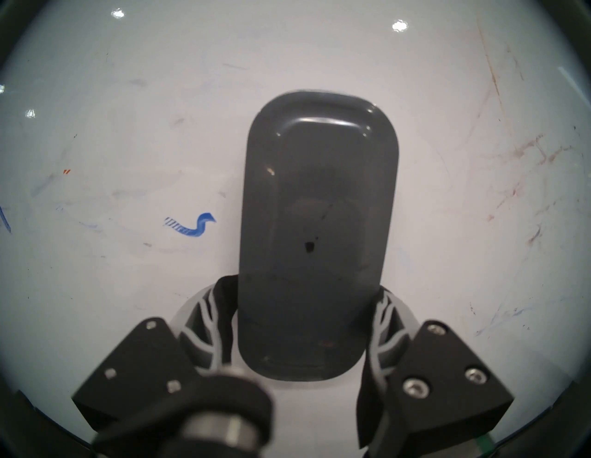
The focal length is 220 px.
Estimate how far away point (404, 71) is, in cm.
9.8
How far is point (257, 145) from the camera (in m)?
0.085
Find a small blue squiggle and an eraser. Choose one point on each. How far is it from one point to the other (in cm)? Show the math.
Small blue squiggle: at (192, 228), depth ~ 10.2 cm
Eraser: at (316, 229), depth ~ 9.2 cm
Offset across the image ~ 5.6 cm
Depth offset = 10.2 - 9.2 = 1.0 cm
Distance = sqrt(offset across the image**2 + depth offset**2) = sqrt(5.6**2 + 1.0**2) = 5.7 cm
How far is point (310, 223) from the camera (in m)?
0.091
